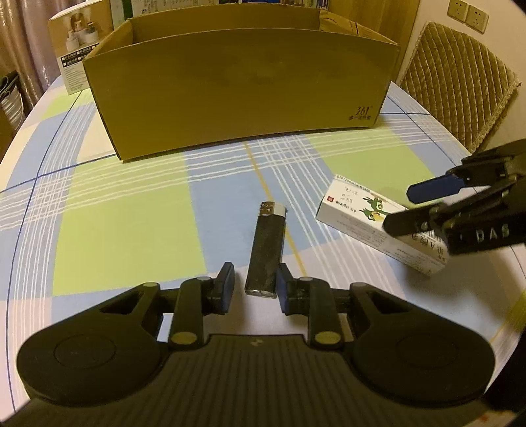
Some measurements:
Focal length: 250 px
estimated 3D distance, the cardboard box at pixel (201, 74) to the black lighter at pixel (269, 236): 6.1 inches
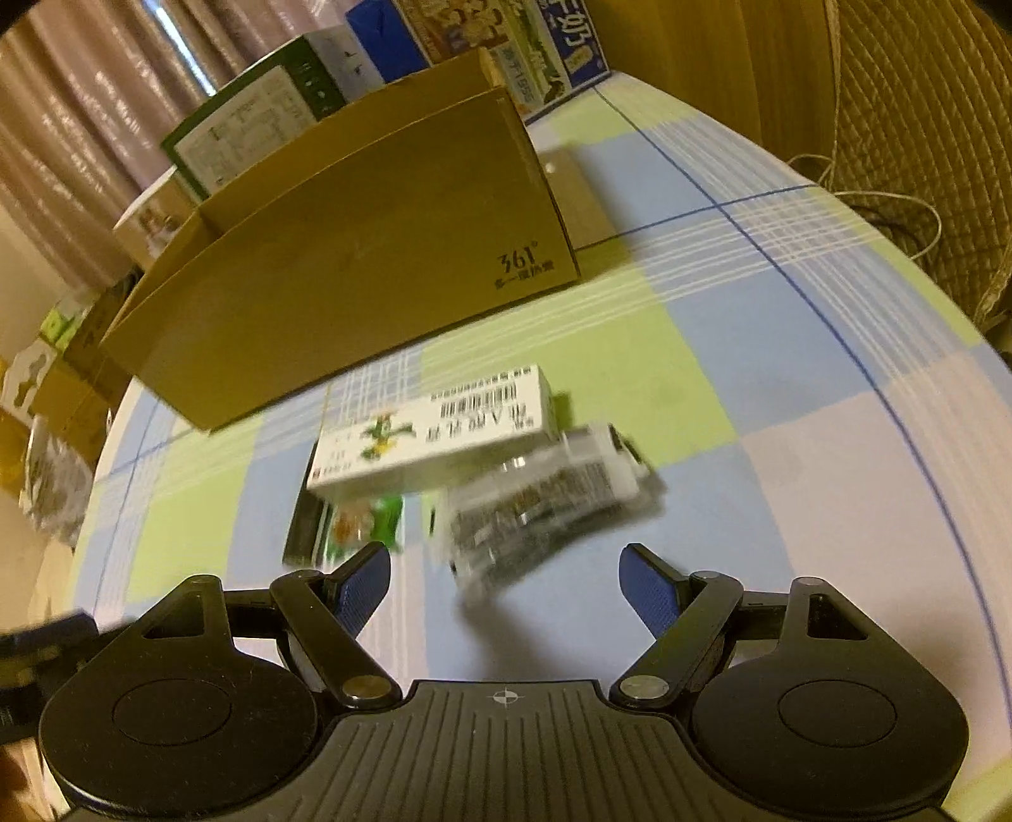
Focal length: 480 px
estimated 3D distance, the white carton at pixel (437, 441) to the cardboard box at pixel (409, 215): 4.8 inches
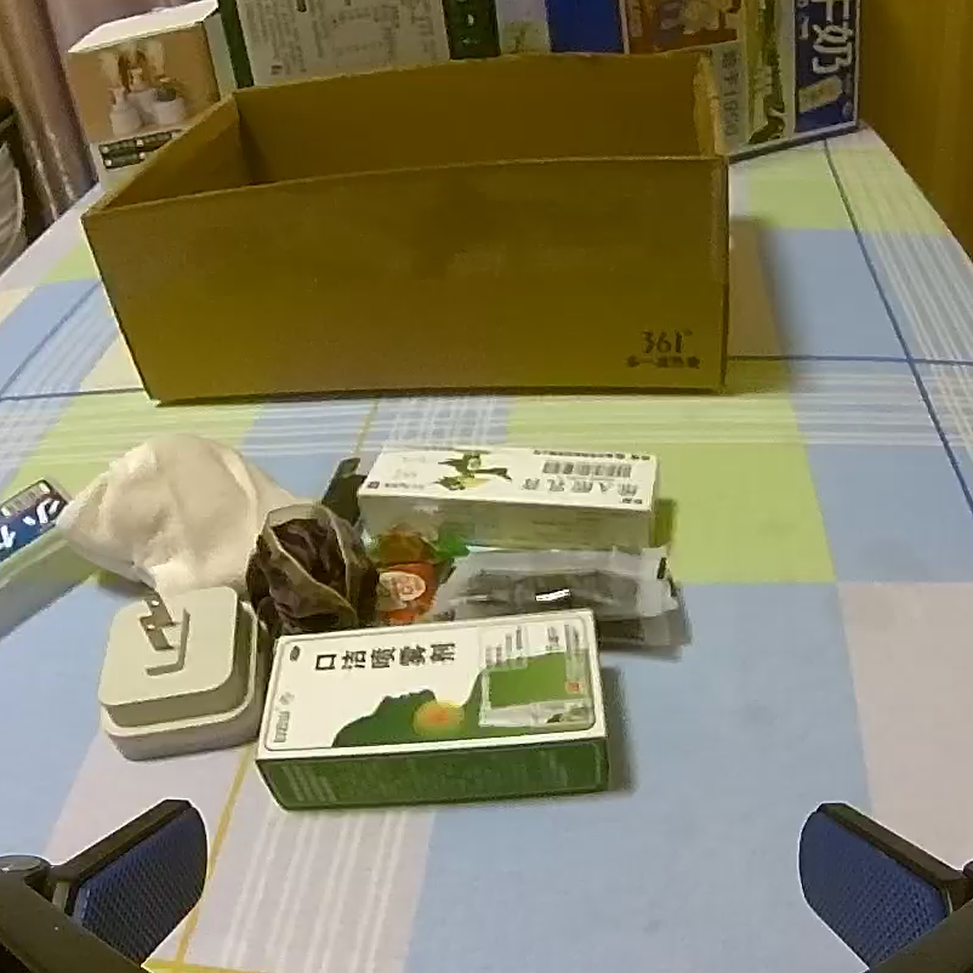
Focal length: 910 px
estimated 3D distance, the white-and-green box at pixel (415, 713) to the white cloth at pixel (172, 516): 6.1 inches
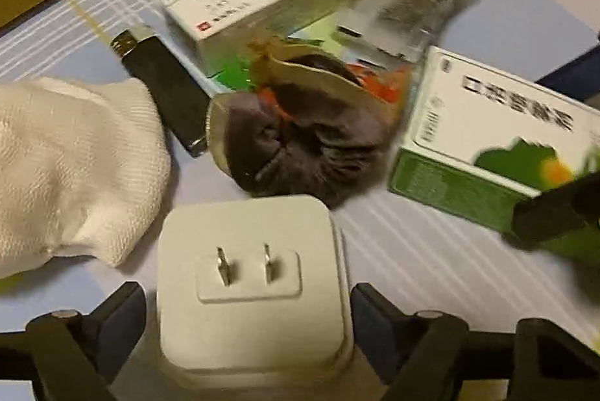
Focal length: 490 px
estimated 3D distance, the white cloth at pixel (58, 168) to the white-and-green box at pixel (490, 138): 6.1 inches
